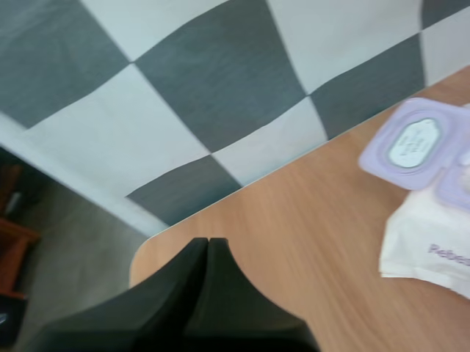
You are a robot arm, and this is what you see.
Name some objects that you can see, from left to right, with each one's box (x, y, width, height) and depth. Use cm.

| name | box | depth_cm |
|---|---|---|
| brown wooden furniture | [0, 164, 39, 134] | 237.6 |
| brown wooden furniture | [131, 67, 339, 285] | 37.3 |
| white wet wipes pack | [380, 186, 90, 112] | 25.4 |

